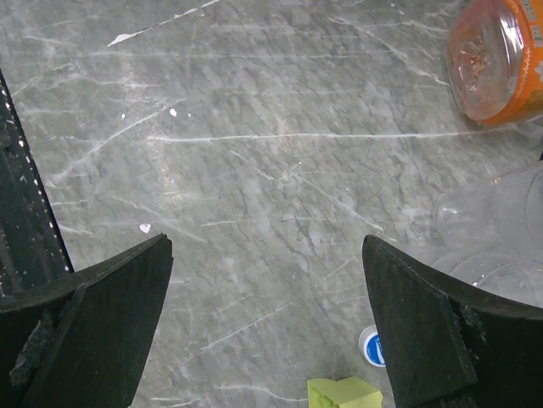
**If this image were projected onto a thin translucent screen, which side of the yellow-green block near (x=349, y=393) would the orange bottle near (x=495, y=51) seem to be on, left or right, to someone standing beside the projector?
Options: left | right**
right

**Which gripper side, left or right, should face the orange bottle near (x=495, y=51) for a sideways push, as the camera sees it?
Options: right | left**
right

